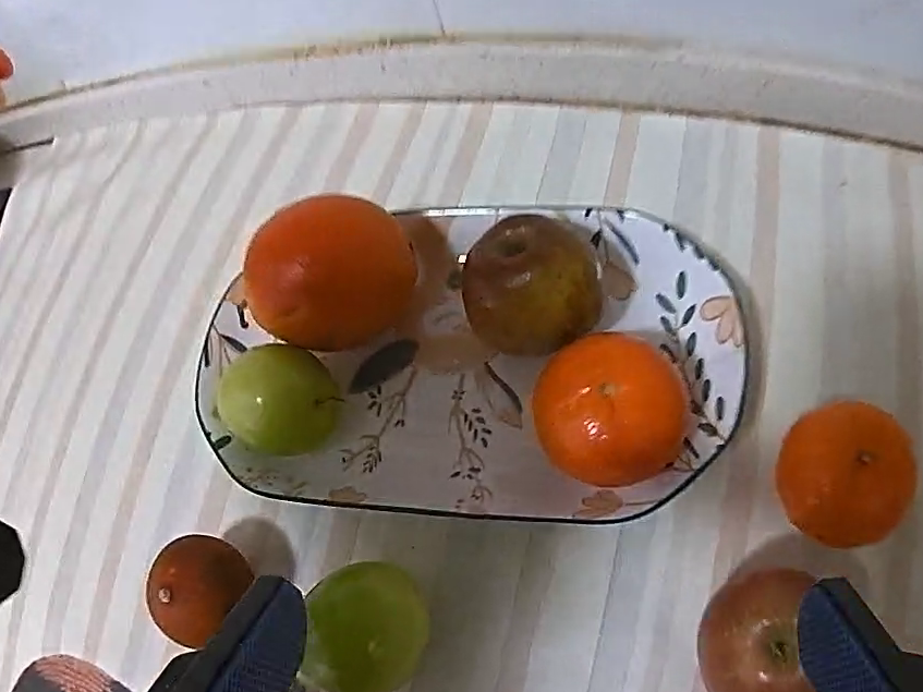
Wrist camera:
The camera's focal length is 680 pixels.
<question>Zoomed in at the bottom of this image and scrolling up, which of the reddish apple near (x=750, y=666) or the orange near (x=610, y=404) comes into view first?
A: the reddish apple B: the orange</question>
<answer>A</answer>
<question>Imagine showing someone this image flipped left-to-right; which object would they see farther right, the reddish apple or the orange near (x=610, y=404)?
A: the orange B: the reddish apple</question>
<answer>A</answer>
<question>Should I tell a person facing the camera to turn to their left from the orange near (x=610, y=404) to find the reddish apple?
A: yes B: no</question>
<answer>A</answer>
